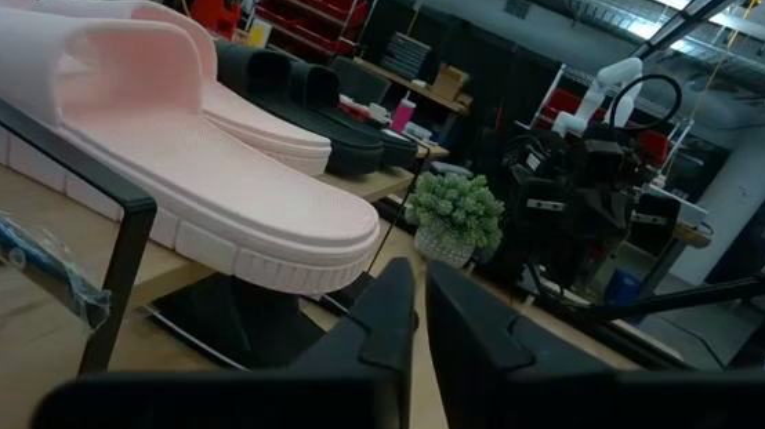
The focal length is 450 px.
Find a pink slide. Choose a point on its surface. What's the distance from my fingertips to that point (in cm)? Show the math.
Where the fingertips would meet: pixel (418, 283), depth ≈ 11.0 cm
Pink slide: pixel (181, 160), depth ≈ 19.6 cm
Forward = object depth - fingertip depth = 19.6 - 11.0 = 8.6 cm
Right of the fingertips ≈ -9.6 cm
Down from the fingertips ≈ -3.9 cm
Total distance = sqrt(forward^2 + right^2 + down^2) = sqrt(8.6^2 + (-9.6)^2 + (-3.9)^2) = 13.5 cm
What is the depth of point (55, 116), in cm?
17.3
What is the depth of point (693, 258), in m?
4.278
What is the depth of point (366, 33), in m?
4.588
